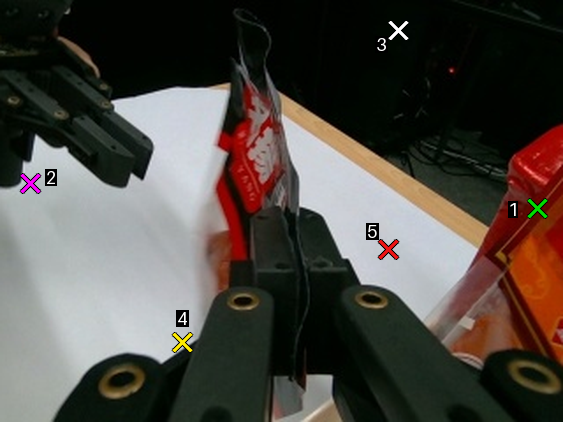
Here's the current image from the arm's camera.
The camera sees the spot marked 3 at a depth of one thousand five hundred twenty-one millimetres.
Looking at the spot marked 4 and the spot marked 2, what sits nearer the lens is the spot marked 4.
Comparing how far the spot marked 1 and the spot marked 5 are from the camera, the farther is the spot marked 5.
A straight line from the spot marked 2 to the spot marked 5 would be four hundred seven millimetres long.
